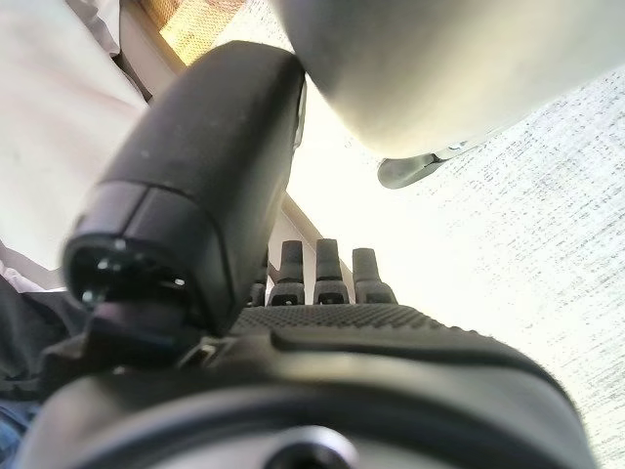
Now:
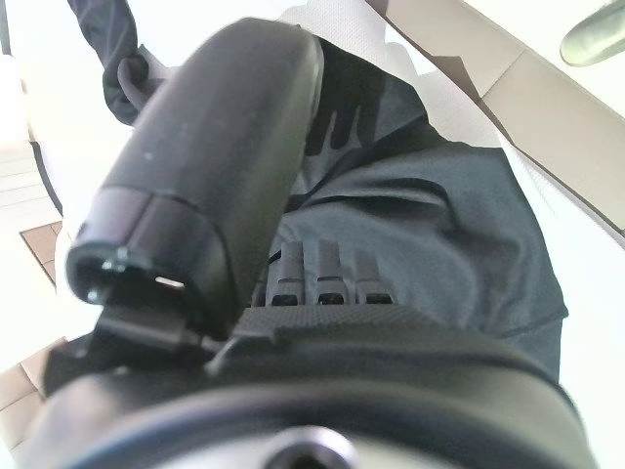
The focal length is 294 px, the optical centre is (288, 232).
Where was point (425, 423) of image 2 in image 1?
on the gripper
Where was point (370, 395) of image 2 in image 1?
on the gripper
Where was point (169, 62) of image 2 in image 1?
[16, 220]
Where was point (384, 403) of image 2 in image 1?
on the gripper
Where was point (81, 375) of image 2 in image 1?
on the gripper
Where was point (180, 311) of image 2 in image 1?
on the gripper
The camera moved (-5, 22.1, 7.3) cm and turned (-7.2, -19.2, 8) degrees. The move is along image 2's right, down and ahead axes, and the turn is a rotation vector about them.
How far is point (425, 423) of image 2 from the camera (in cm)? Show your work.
In image 1: it moves with the camera, so can't triangulate
Depth ≈ 4.9 cm
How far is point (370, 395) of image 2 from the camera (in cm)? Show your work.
In image 1: it moves with the camera, so can't triangulate
Depth ≈ 5.0 cm
